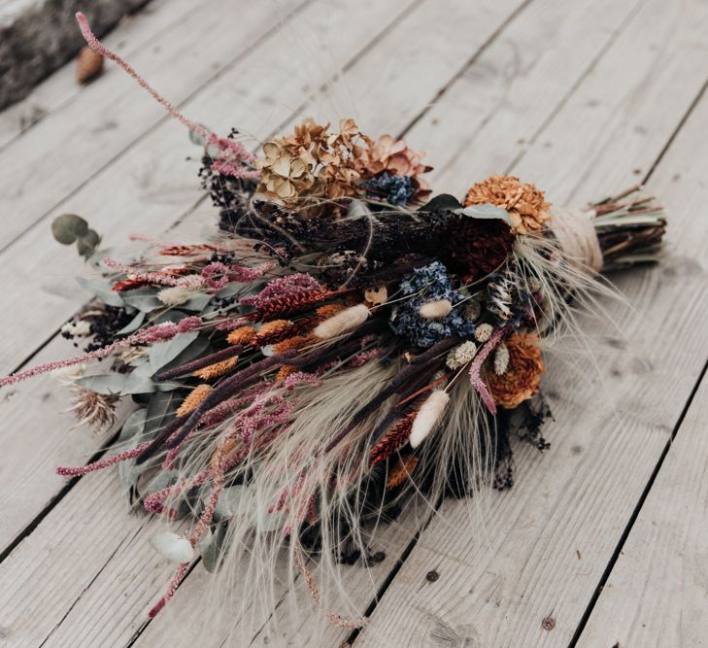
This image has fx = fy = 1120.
The width across the blue dried flower cluster near (429,291) works out to 6.5 centimetres.
The estimated depth of the blue dried flower cluster near (429,291) from the camera is 89.7 centimetres.
